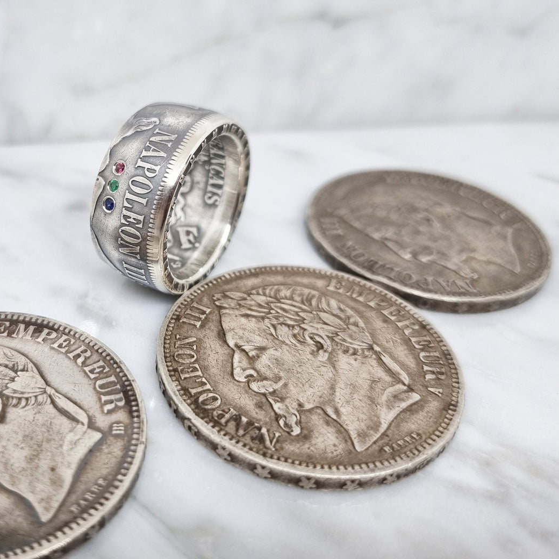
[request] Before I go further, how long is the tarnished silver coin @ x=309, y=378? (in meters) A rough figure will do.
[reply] approximately 0.04 meters
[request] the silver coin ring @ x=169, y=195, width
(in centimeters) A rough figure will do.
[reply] approximately 2 centimeters
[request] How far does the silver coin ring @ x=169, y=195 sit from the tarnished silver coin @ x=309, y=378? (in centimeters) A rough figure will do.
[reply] approximately 3 centimeters
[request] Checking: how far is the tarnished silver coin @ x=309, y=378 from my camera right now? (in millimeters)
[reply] approximately 120 millimeters
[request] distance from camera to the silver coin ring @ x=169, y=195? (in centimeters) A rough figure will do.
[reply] approximately 12 centimeters
